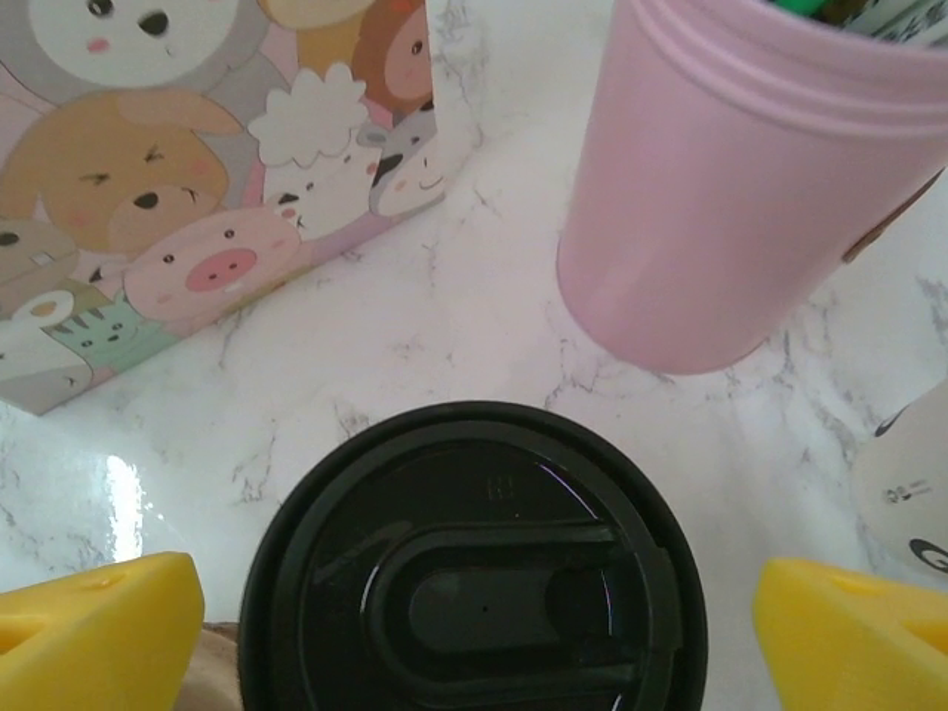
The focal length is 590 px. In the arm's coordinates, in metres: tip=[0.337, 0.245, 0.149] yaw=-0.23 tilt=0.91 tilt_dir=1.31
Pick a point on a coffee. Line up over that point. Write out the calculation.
Coffee: at (471, 571)
Where the gripper would land: (474, 588)
Error right in the picture ≈ -0.001 m
Error up in the picture ≈ 0.003 m
Picture right, in the arm's axes = (cos(yaw), sin(yaw)) = (cos(-0.23), sin(-0.23)) = (0.974, -0.228)
Picture up, in the arm's axes = (-sin(yaw), cos(yaw)) = (0.228, 0.974)
Move = error right * picture right + error up * picture up = -0.001 * (0.974, -0.228) + 0.003 * (0.228, 0.974) = (0.000, 0.003) m
Target = tip + move = (0.337, 0.245) + (0.000, 0.003) = (0.337, 0.248) m
Length of the move = sqrt(0.000^2 + 0.003^2) = 0.003 m
Lined up already (within 0.02 m)? 0.003 < 0.02, so yes
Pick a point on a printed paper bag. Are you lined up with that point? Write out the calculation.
Printed paper bag: at (178, 177)
Where the gripper would land: (474, 588)
Error right in the picture ≈ -0.095 m
Error up in the picture ≈ 0.126 m
Picture right, in the arm's axes = (cos(yaw), sin(yaw)) = (cos(-0.23), sin(-0.23)) = (0.974, -0.228)
Picture up, in the arm's axes = (-sin(yaw), cos(yaw)) = (0.228, 0.974)
Move = error right * picture right + error up * picture up = -0.095 * (0.974, -0.228) + 0.126 * (0.228, 0.974) = (-0.064, 0.144) m
Target = tip + move = (0.337, 0.245) + (-0.064, 0.144) = (0.273, 0.389) m
Length of the move = sqrt((-0.064)^2 + 0.144^2) = 0.158 m
Lined up (within 0.02 m)? 0.158 >= 0.02, so no
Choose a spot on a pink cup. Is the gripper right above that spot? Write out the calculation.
Pink cup: at (741, 193)
Where the gripper would land: (474, 588)
Error right in the picture ≈ 0.072 m
Error up in the picture ≈ 0.101 m
Picture right, in the arm's axes = (cos(yaw), sin(yaw)) = (cos(-0.23), sin(-0.23)) = (0.974, -0.228)
Picture up, in the arm's axes = (-sin(yaw), cos(yaw)) = (0.228, 0.974)
Move = error right * picture right + error up * picture up = 0.072 * (0.974, -0.228) + 0.101 * (0.228, 0.974) = (0.093, 0.082) m
Target = tip + move = (0.337, 0.245) + (0.093, 0.082) = (0.430, 0.327) m
Length of the move = sqrt(0.093^2 + 0.082^2) = 0.124 m
Lined up (within 0.02 m)? 0.124 >= 0.02, so no
